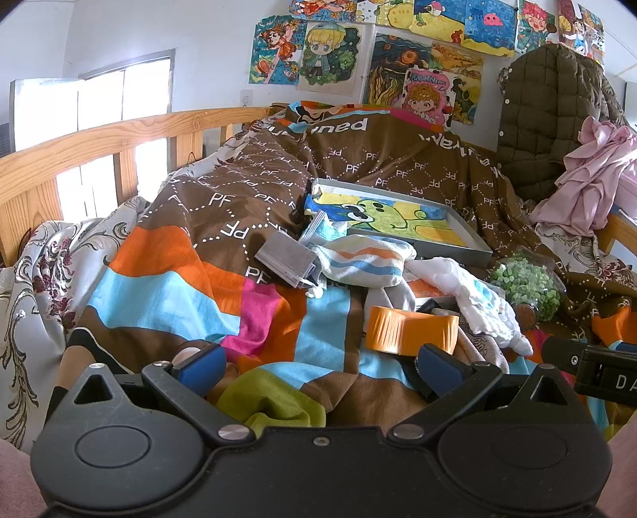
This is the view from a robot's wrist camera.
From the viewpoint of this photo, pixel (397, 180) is 0.776 metres away.
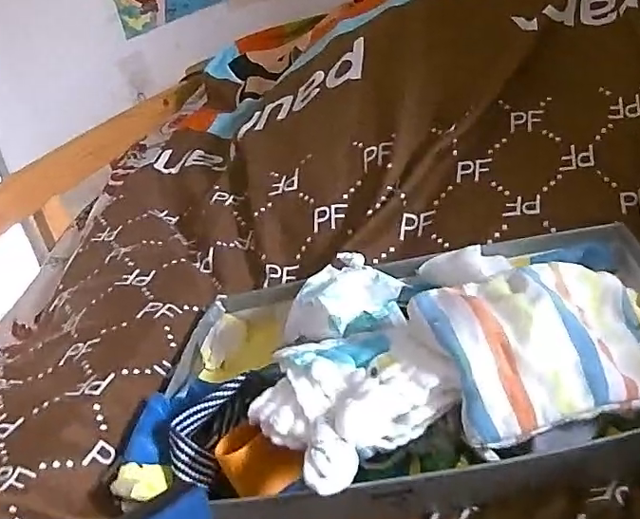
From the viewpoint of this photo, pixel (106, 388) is 0.502 metres away.
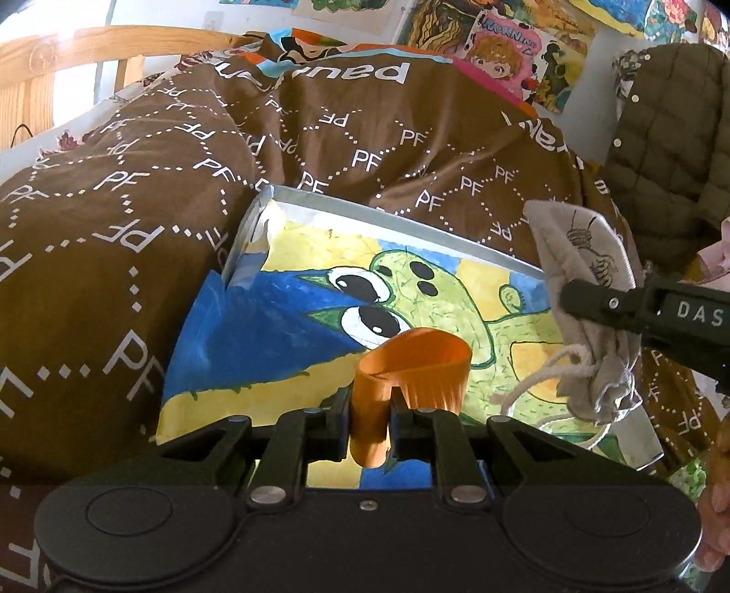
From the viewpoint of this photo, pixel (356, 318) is 0.247 metres away.
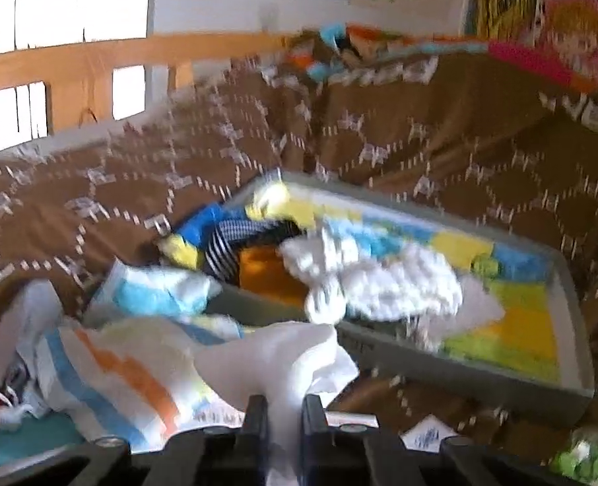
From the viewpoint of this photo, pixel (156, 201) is 0.446 metres away.
